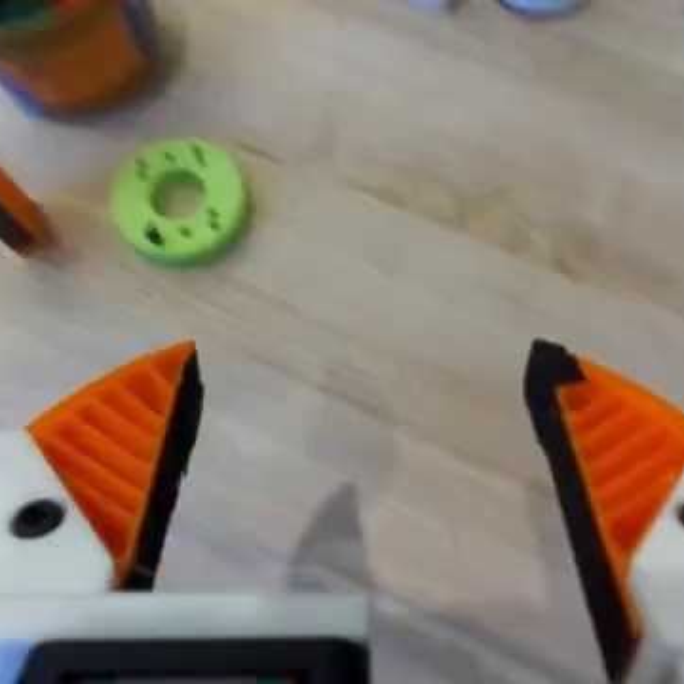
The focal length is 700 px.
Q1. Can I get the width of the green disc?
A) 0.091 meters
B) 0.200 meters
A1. A) 0.091 meters

